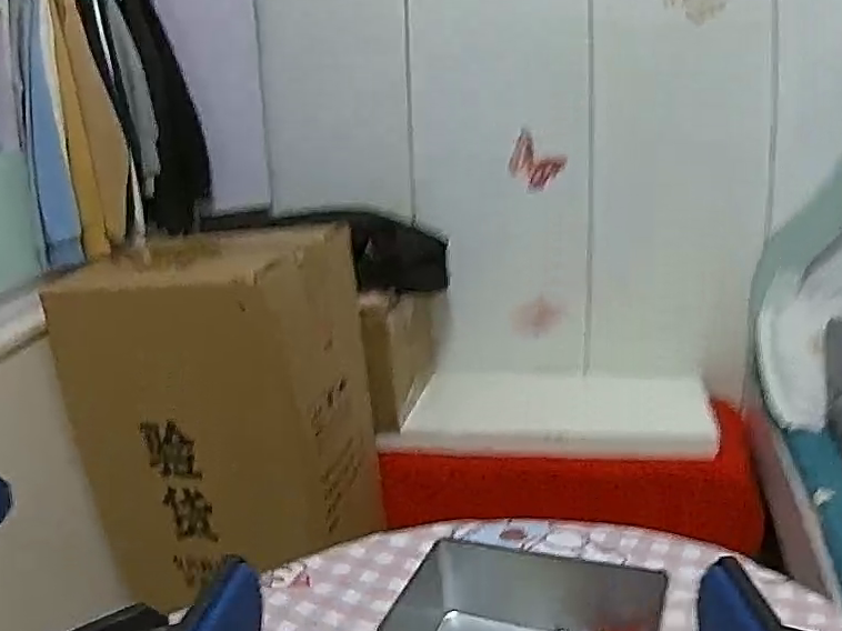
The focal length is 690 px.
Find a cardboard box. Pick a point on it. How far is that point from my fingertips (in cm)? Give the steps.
Where the fingertips would meet: at (481, 578), depth ≈ 12.9 cm
Cardboard box: at (396, 322), depth ≈ 132.2 cm
Forward = object depth − fingertip depth = 132.2 − 12.9 = 119.3 cm
Right of the fingertips ≈ -15.4 cm
Down from the fingertips ≈ -16.4 cm
Straight-line distance = √(forward² + right² + down²) = √(119.3² + (-15.4)² + (-16.4)²) = 121.4 cm
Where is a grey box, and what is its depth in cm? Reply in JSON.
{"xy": [469, 593], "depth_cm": 43.2}
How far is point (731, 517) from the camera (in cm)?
128.4
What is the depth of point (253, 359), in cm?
90.5
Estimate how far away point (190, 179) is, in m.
1.360
